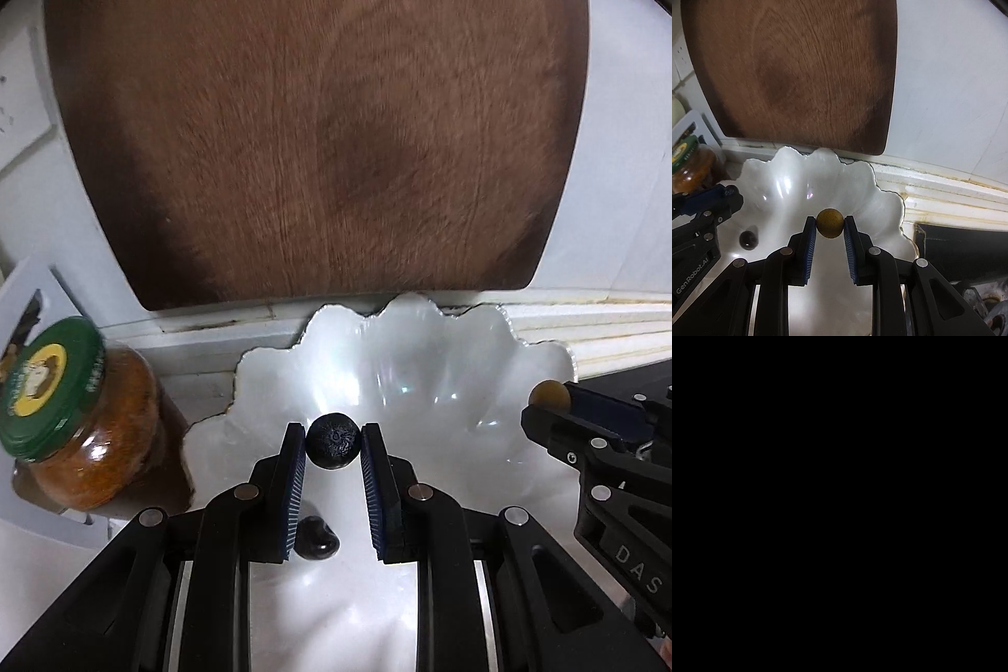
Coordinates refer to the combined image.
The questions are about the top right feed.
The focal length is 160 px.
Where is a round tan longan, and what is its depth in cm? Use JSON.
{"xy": [830, 223], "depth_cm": 11.1}
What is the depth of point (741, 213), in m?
0.22
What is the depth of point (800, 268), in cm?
6.7
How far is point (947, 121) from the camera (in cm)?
13.7
